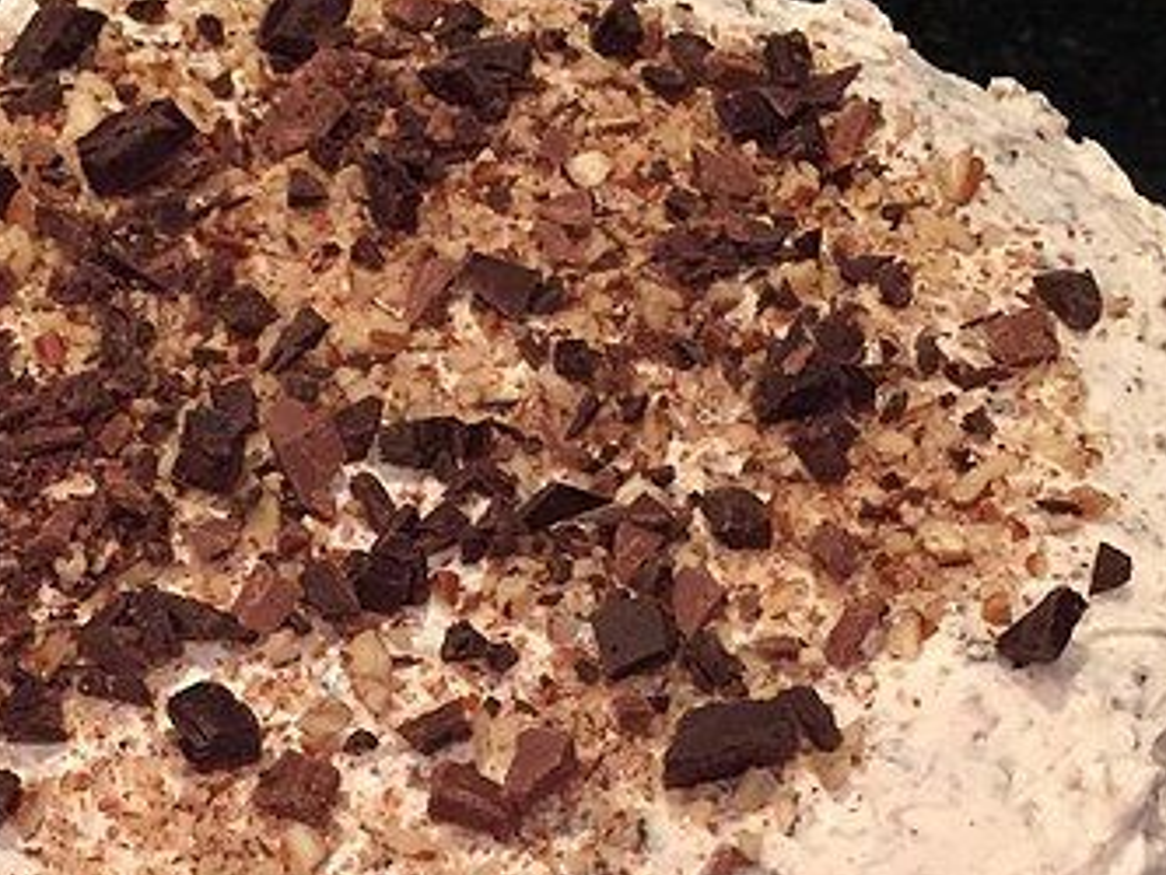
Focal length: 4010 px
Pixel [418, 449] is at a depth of 21.7 inches.
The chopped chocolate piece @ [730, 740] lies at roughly 20.3 inches from the camera.
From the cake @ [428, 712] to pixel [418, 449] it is 1.8 inches.
